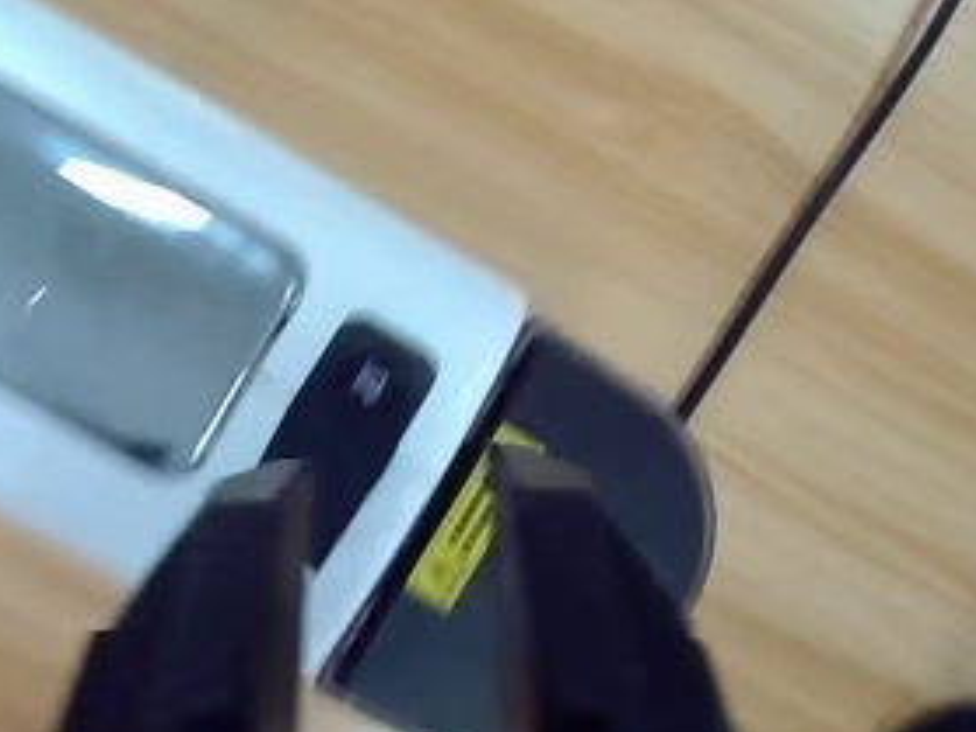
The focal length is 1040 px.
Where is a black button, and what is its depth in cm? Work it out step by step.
Pixel: (348, 418)
Edge pixels: (287, 410), (383, 468)
Size in the image = √((383 − 287)² + (468 − 410)²) = 112 px
Real size ≈ 2.1 cm
Distance from the camera = focal length × real size / size in the image = 1040 × 2.1 / 112 = 19.5 cm
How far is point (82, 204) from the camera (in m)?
0.190
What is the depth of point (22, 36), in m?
0.199
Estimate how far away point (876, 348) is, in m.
0.423
